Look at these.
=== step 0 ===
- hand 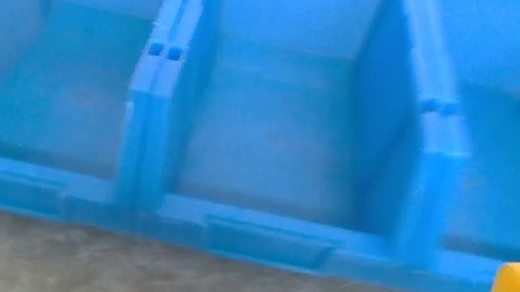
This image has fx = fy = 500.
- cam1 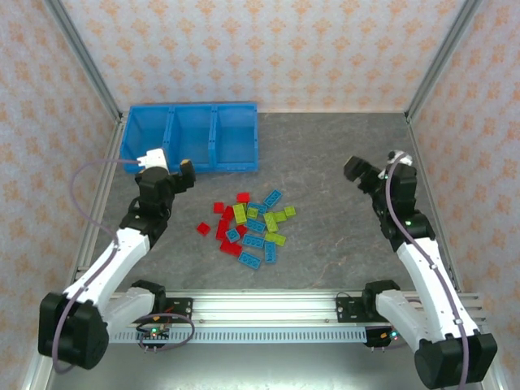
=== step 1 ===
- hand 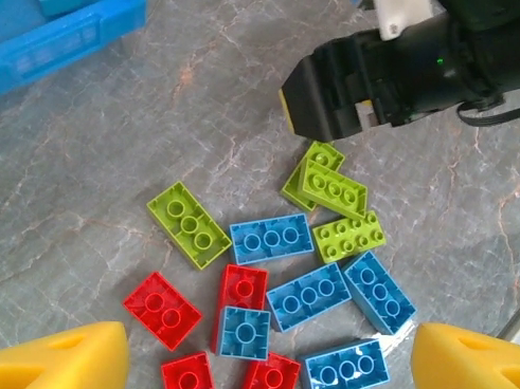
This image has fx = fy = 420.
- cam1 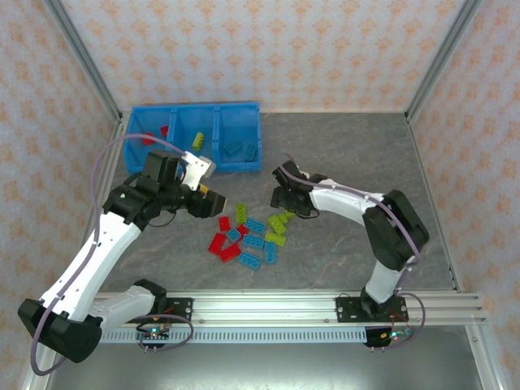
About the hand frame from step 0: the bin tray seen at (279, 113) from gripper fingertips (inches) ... 12.4
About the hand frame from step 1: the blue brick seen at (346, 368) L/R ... right
